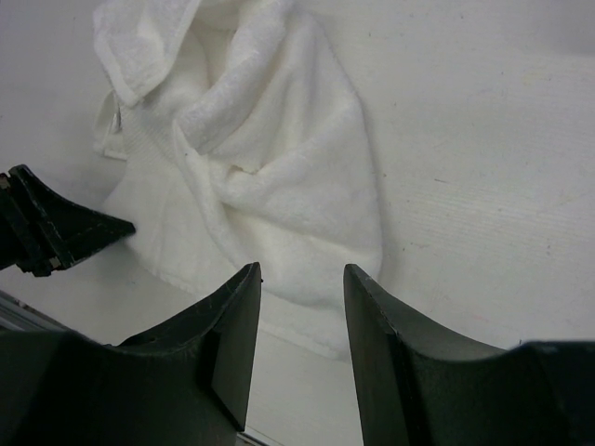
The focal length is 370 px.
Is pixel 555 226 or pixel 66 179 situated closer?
pixel 555 226

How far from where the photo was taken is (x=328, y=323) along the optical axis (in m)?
0.333

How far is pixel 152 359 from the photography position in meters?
0.045

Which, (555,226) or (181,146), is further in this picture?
(181,146)

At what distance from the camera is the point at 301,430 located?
33.3 cm

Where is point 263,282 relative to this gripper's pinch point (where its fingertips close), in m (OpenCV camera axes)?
(-0.037, 0.031, 0.191)

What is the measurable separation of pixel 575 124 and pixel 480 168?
0.074 meters

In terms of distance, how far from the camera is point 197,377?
0.063m

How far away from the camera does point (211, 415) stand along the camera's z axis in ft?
0.241

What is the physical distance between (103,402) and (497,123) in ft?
1.091

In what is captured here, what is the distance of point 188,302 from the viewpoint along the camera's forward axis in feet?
1.276

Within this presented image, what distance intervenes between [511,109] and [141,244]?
1.290ft

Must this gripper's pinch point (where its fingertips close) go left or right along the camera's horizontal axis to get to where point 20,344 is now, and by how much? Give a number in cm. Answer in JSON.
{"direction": "left", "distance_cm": 2.5}

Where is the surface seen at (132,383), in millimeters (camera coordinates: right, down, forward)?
(-22, 20, 47)

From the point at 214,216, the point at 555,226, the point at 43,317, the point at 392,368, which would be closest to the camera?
the point at 392,368

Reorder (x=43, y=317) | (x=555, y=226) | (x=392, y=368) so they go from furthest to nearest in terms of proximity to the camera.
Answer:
(x=43, y=317), (x=555, y=226), (x=392, y=368)

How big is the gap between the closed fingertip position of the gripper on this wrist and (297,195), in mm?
163

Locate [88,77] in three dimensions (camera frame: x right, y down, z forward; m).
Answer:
(-0.284, -0.199, 0.475)

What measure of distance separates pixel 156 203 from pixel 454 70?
0.334 metres

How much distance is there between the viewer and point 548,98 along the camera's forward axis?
0.287m

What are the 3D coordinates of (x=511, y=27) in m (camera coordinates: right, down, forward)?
(0.172, -0.168, 0.301)

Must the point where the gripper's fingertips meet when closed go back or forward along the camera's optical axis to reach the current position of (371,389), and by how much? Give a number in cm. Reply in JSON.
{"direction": "back", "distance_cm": 5.8}

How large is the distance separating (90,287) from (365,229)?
1.126 feet

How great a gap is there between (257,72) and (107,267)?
0.975ft

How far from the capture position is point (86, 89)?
47.4 cm

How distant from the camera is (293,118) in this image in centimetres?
32.2

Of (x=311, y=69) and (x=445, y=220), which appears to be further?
(x=311, y=69)
